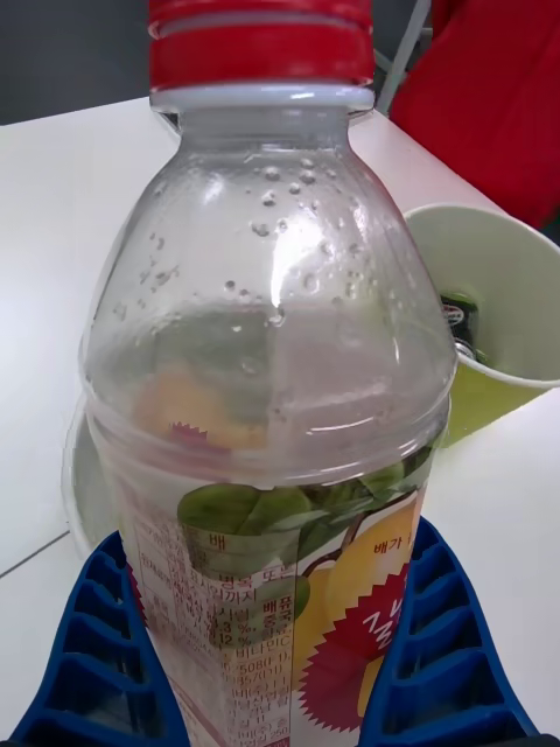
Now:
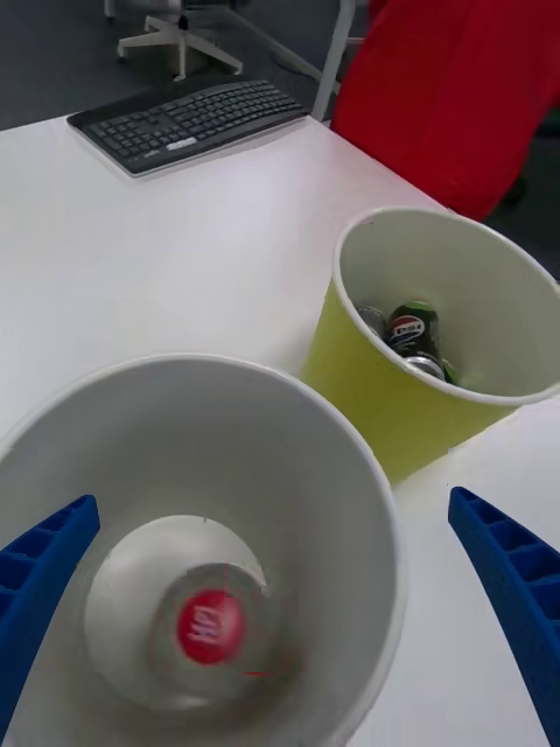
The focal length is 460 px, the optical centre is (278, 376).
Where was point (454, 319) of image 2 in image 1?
[492, 312]
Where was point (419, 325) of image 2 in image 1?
[459, 314]
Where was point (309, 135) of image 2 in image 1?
[371, 128]
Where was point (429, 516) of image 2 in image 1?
[449, 492]
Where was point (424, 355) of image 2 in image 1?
[459, 341]
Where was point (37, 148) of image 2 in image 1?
[122, 125]
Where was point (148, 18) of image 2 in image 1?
out of view
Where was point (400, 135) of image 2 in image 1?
[463, 134]
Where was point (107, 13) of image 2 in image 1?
out of view
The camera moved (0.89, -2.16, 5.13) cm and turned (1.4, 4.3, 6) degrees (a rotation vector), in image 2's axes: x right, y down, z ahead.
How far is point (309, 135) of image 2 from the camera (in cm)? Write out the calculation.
In image 1: (371, 128)
Lens distortion: small
Corrected for the turn = (371, 128) rotated by (-1.4, -4.3, -6) degrees = (310, 138)
Parallax in y = 138 − 135 = 3 px, too small to triangulate
Estimated depth ≈ 86.8 cm
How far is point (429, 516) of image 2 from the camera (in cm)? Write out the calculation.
In image 1: (449, 492)
Lens distortion: small
Corrected for the turn = (449, 492) rotated by (-1.4, -4.3, -6) degrees = (423, 484)
Parallax in y = 484 − 516 = -32 px
Pixels from centre = 484 − 376 = 108 px
Depth = (focal length × move down − pixels from centre × move ahead) / parallax = (460 × (-2.16) − 108 × 5.13) / (-32) = (-993.6 − 554.04) / (-32) = -1547.64 / (-32) = 48.4 cm
